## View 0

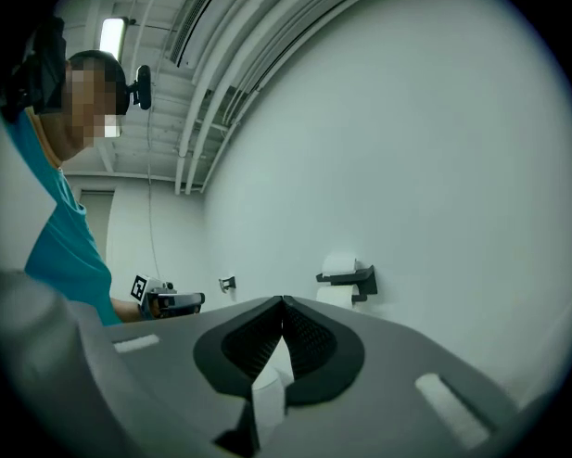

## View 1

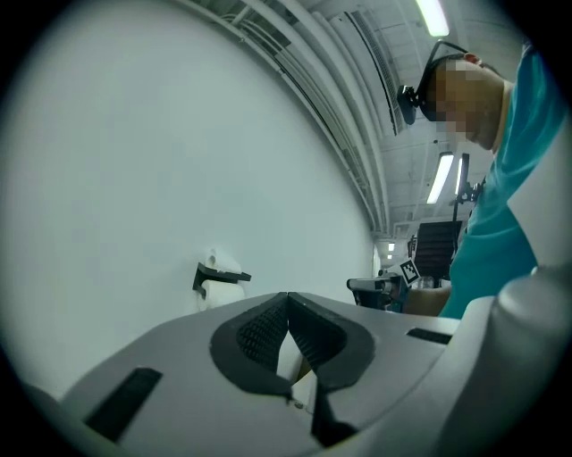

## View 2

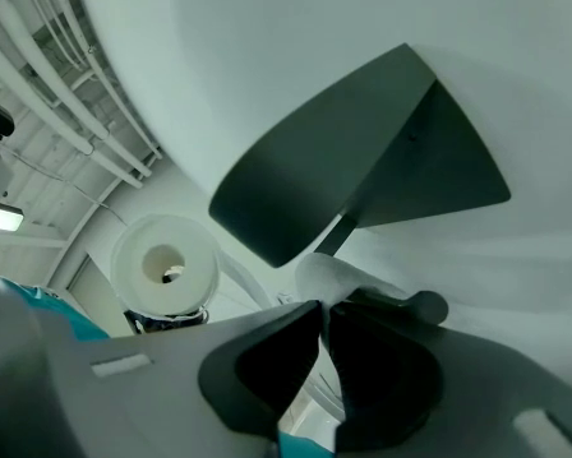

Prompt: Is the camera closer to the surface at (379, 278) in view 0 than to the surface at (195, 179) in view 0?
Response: Yes

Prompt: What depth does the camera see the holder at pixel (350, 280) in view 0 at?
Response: The depth is 381mm.

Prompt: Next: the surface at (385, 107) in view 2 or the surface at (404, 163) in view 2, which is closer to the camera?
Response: It looks like the surface at (385, 107) in view 2 is nearer.

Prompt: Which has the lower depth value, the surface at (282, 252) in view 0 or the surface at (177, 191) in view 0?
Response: The closer one is the surface at (282, 252) in view 0.

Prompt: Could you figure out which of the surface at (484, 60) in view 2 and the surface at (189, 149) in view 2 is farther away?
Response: The surface at (189, 149) in view 2.

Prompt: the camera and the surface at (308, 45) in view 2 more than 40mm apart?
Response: Yes

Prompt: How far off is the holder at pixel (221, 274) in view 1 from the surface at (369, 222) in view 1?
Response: Approximately 3697mm.

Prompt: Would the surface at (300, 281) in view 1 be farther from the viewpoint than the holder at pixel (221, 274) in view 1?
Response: Yes

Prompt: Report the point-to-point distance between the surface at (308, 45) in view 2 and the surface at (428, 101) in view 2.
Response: Around 78mm, point to point.

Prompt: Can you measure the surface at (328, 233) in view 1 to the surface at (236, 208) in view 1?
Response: They're about 912mm apart.

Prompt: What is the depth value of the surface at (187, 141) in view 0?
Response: 1187mm from the camera.

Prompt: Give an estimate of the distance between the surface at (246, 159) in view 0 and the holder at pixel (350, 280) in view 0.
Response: It comes to 1134mm.

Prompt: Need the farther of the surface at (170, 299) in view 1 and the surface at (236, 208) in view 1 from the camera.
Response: The surface at (236, 208) in view 1 is farther.

